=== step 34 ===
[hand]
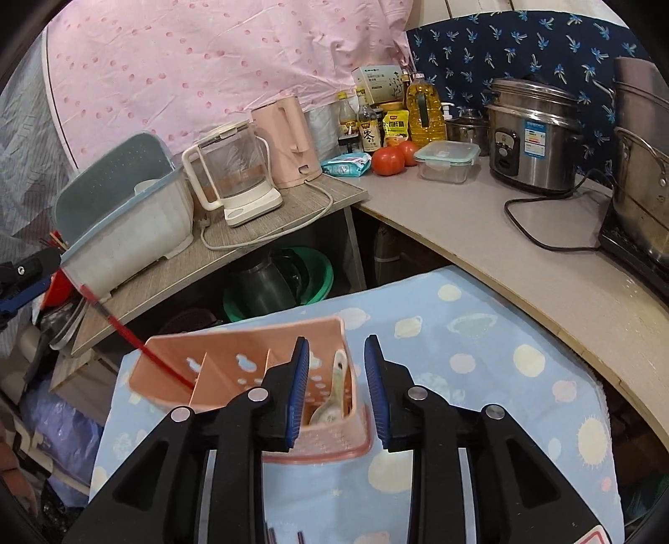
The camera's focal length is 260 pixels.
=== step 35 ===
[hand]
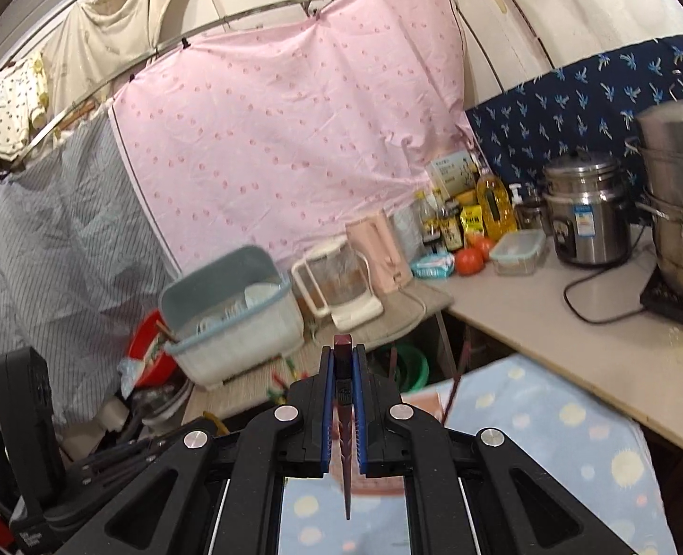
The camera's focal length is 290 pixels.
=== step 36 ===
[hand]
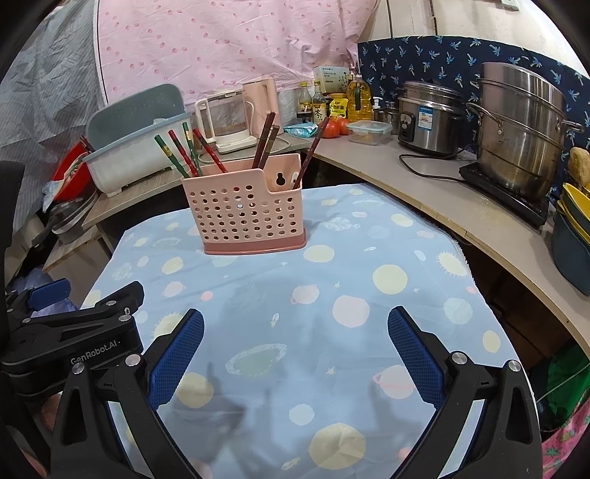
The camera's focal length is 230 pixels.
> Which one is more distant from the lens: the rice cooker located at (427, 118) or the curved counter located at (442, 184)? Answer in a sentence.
It would be the rice cooker.
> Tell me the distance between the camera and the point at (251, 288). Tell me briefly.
Somewhere near 325 mm.
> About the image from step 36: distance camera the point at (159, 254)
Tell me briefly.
407 mm from the camera.
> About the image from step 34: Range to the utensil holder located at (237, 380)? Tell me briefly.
Roughly 219 mm.
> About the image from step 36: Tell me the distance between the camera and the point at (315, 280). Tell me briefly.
About 327 mm.
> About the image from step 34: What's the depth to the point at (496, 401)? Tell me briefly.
Looks like 214 mm.
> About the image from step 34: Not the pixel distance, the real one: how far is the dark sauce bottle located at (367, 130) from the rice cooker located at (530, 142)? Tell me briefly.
About 535 mm, straight-line.
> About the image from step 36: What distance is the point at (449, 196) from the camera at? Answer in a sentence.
I'd estimate 436 mm.
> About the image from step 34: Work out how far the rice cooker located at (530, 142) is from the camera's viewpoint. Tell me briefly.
Approximately 367 mm.
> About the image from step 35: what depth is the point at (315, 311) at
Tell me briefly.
Estimated at 842 mm.
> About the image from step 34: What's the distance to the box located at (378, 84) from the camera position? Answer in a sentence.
The box located at (378, 84) sits about 771 mm away.
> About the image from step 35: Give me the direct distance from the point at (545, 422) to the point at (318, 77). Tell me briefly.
Just about 1186 mm.
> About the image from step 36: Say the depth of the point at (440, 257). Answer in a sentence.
That's 338 mm.
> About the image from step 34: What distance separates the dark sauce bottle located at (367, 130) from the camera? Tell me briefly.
Somewhere near 755 mm.
